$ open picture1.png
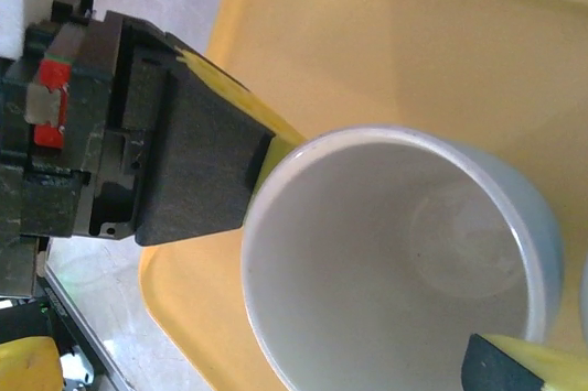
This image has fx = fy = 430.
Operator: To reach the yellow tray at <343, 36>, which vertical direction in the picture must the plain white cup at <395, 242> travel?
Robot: Up
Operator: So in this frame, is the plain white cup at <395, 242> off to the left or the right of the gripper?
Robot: Right
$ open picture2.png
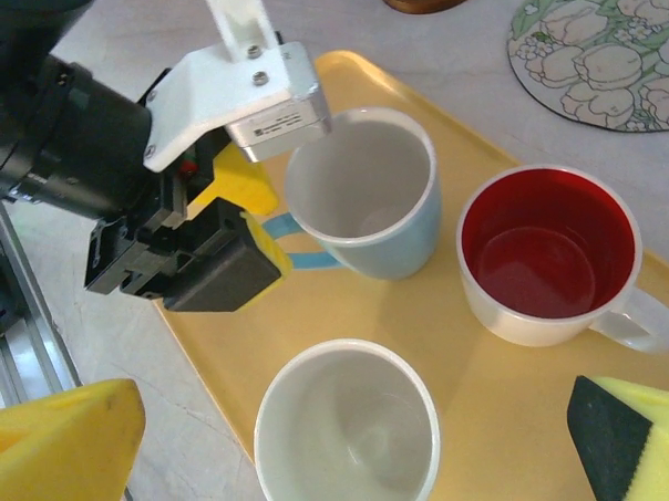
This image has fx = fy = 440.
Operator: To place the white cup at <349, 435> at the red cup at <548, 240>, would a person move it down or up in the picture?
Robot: Up
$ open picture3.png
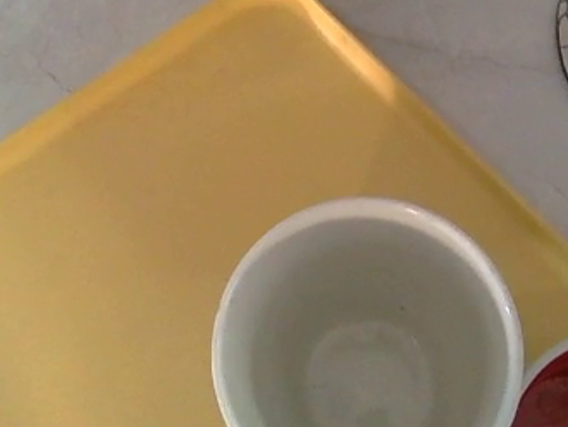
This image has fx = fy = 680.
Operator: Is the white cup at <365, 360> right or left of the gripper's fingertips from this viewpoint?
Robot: Right
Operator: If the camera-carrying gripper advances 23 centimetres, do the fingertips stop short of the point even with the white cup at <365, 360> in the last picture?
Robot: No
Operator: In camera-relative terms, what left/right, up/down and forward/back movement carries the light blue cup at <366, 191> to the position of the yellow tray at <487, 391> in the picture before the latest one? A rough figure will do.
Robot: 7 centimetres right, 12 centimetres down and 2 centimetres back
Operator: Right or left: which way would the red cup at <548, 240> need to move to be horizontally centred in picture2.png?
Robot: Left
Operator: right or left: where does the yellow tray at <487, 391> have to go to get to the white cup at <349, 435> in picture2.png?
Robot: Left
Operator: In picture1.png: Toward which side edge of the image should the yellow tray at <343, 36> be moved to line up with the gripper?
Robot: Left
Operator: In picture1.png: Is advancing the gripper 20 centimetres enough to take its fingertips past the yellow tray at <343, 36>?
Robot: Yes
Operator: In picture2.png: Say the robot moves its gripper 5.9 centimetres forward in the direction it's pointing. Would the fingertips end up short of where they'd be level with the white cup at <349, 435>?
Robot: Yes
